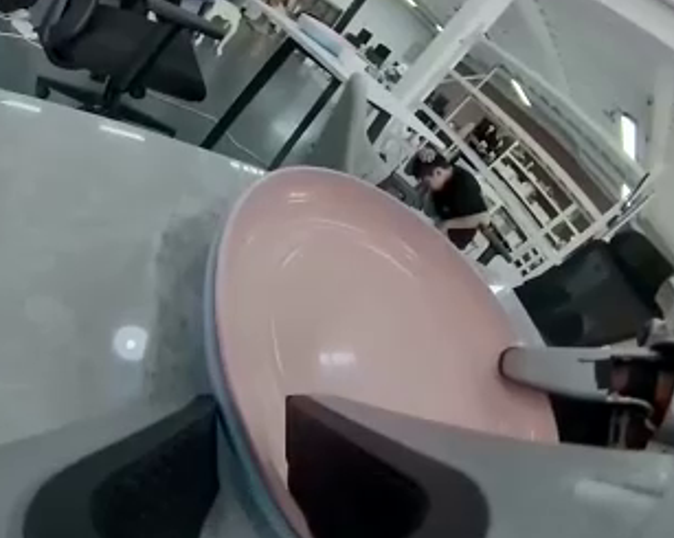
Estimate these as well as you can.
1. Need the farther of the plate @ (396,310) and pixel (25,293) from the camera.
the plate @ (396,310)
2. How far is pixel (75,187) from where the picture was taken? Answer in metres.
0.127 metres
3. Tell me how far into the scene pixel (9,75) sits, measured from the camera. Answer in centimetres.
83.5 centimetres
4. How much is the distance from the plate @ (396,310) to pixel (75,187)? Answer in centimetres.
21.9 centimetres
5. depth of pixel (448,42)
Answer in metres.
2.777 metres
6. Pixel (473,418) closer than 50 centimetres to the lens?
yes
